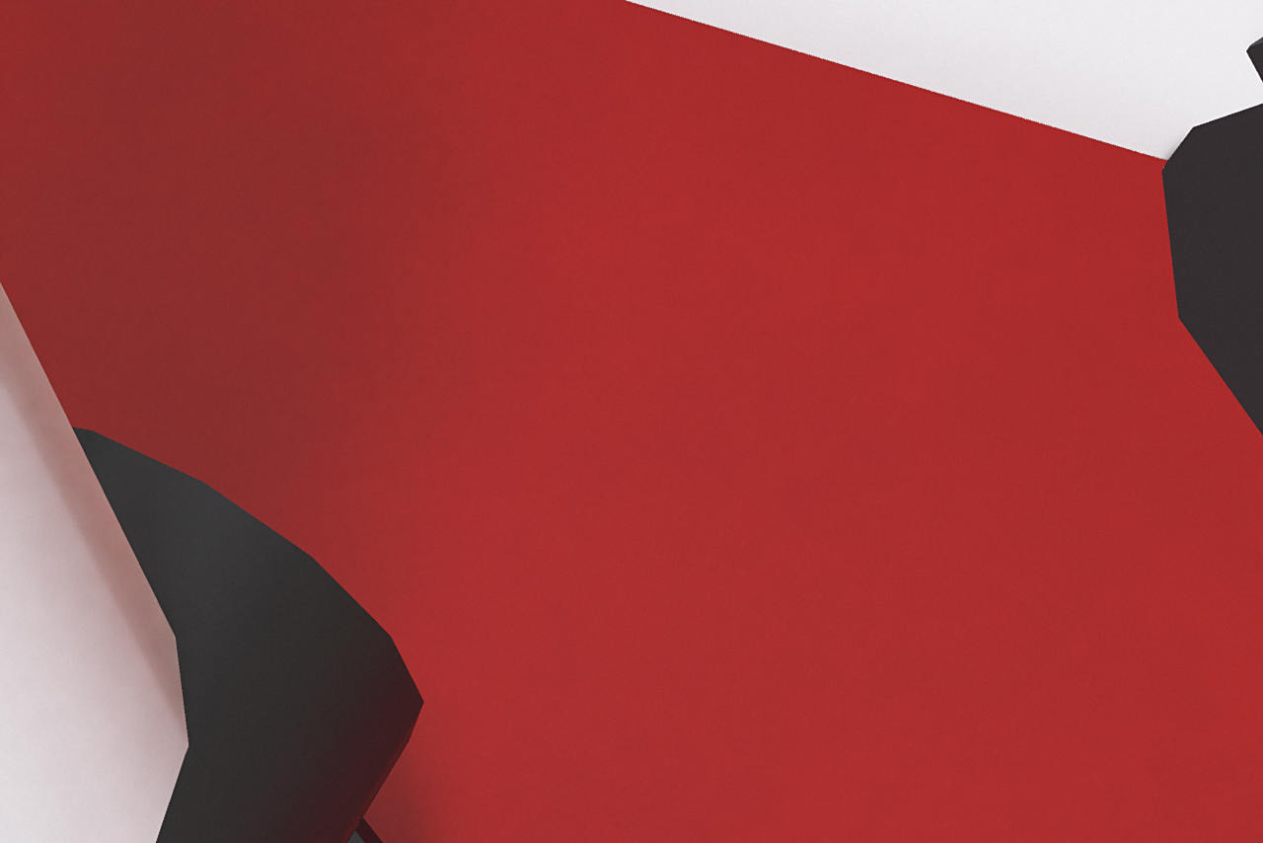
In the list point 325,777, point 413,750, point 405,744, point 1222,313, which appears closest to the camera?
point 1222,313

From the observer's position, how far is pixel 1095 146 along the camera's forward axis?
0.826 meters

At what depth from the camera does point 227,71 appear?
839 millimetres

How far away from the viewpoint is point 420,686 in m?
0.746

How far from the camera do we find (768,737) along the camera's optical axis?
739 mm

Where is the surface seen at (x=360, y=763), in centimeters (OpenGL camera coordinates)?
(-5.1, -6.5, -58.7)

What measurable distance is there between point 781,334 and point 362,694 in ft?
0.803

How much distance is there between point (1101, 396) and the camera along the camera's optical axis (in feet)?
2.581

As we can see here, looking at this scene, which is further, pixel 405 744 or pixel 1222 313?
pixel 405 744

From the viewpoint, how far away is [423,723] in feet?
2.432

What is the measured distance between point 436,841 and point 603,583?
78mm

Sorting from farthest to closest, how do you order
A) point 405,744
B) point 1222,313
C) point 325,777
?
point 405,744, point 325,777, point 1222,313

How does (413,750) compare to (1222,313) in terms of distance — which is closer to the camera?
(1222,313)

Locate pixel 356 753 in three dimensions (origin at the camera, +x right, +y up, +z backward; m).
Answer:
(-0.052, -0.062, -0.585)

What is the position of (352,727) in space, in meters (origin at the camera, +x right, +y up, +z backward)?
(-0.052, -0.057, -0.580)

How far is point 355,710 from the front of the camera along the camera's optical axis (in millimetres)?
580

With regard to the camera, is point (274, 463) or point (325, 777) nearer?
point (325, 777)

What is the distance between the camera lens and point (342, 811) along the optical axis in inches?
23.07

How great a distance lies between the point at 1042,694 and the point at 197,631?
10.14 inches

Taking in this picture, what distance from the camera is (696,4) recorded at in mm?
302

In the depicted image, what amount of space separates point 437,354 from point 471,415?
2.0 cm

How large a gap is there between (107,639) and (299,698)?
6.5cm

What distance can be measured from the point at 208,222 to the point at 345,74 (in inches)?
2.31
